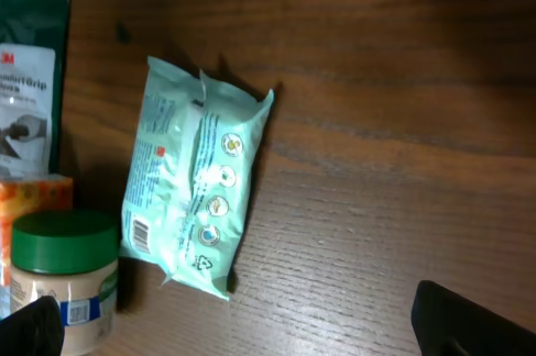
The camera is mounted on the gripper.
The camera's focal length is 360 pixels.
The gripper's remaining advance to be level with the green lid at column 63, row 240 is 10 cm.
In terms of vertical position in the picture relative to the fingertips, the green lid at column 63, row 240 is further up.
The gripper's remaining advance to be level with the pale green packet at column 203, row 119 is 12 cm.
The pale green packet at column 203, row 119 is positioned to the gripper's left.
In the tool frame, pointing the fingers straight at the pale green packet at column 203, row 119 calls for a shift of 1 cm left and 3 cm up.
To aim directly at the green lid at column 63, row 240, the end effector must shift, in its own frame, down.
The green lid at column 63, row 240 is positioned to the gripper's left.
